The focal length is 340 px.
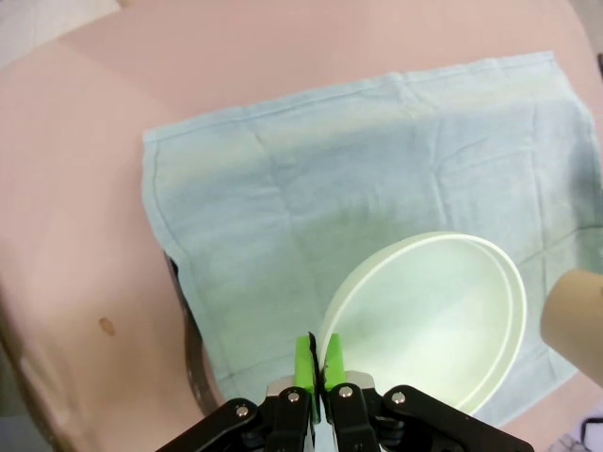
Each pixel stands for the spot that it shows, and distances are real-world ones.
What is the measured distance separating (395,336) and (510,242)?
0.202 m

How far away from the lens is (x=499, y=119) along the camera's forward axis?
0.883ft

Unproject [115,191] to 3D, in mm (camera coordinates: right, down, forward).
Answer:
(-121, -28, 207)

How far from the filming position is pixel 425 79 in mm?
262

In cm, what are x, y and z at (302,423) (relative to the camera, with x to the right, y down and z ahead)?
(0.2, 5.6, 9.0)

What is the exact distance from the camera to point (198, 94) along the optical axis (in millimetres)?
218

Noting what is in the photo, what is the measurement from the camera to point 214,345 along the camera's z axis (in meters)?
0.222

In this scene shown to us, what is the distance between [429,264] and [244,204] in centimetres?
12.1

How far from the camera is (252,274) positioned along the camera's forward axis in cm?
22.5

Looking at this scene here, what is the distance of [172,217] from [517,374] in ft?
1.235

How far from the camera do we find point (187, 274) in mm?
214

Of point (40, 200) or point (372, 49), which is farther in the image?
point (372, 49)

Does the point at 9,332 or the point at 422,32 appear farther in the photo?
the point at 422,32

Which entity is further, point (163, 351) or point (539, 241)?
point (539, 241)

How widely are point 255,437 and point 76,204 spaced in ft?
0.634

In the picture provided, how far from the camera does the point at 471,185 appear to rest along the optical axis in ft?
0.883

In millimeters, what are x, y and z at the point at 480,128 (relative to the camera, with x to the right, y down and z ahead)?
(163, -93, 264)

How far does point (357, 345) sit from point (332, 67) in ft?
0.657

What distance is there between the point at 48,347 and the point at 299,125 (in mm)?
247

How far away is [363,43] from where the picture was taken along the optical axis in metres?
0.246

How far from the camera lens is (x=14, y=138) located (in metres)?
0.182
